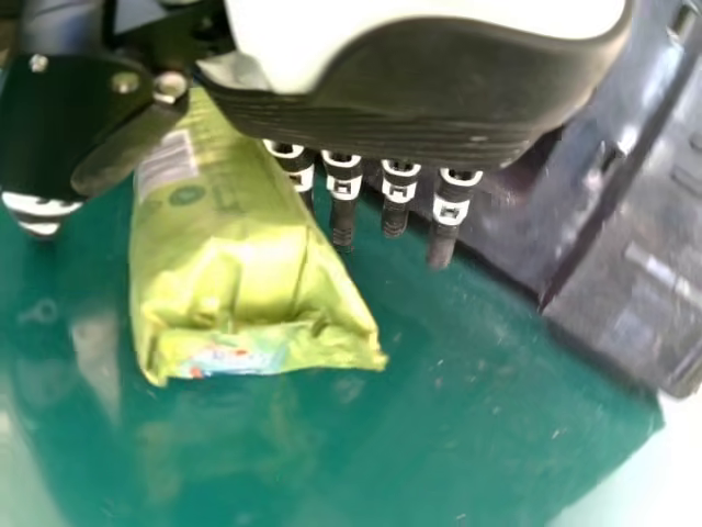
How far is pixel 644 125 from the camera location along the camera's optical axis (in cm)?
17.3

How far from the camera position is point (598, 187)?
0.192 metres

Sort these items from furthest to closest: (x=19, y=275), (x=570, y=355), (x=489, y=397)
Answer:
(x=570, y=355) > (x=489, y=397) > (x=19, y=275)

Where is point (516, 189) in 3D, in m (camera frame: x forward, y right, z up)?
(0.217, 0.075, 0.037)

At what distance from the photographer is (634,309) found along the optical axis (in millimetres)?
175

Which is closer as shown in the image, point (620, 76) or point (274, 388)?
point (274, 388)

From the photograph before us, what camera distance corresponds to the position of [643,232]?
0.165 m

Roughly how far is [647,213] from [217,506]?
0.194 metres

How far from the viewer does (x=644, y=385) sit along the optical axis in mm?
199

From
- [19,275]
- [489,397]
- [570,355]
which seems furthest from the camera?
[570,355]

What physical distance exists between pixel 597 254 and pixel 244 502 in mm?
173

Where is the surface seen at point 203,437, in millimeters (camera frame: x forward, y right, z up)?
(90, -43, -44)

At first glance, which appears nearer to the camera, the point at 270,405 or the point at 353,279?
the point at 270,405

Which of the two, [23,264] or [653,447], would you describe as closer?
[23,264]

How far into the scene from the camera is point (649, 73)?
16.6cm

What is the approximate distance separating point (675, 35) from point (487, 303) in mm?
172

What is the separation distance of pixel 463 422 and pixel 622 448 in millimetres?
85

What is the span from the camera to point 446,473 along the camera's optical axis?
0.356 ft

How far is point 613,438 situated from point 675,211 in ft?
0.345

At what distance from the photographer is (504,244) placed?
0.223 meters

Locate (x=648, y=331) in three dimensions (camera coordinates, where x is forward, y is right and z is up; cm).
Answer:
(17.4, 13.2, -3.7)

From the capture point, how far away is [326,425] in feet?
0.353

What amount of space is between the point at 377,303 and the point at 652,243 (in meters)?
0.129
